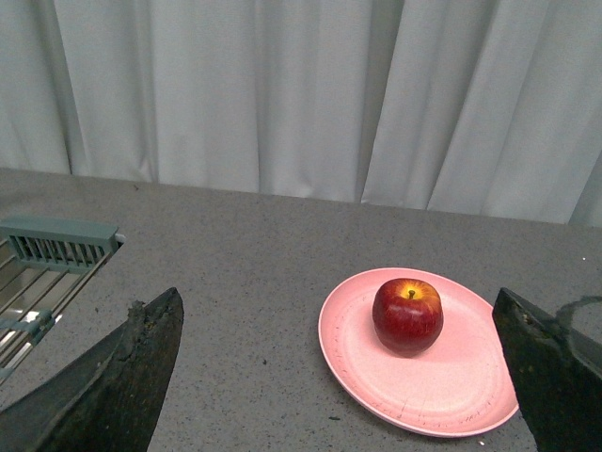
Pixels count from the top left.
[INFO] Euclidean distance the apple at pixel 407,314 to point 580,423: 33 cm
[INFO] lens-to-point 313,372 distance: 41 cm
[INFO] distance camera to point 22,100: 71 cm
[INFO] camera range to point 402,61: 59 cm
